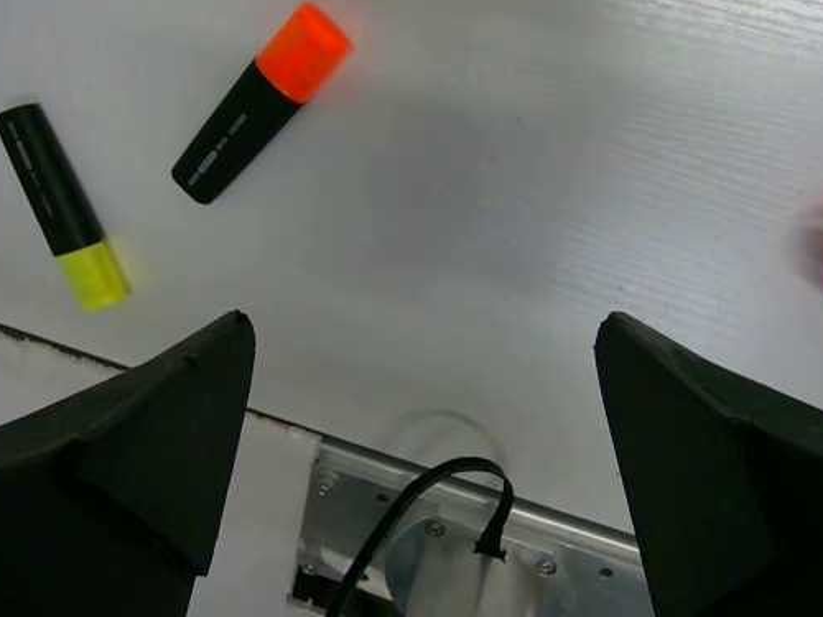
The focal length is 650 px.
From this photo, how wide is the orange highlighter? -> 1.0 inches
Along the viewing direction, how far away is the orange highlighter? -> 10.1 inches or so.
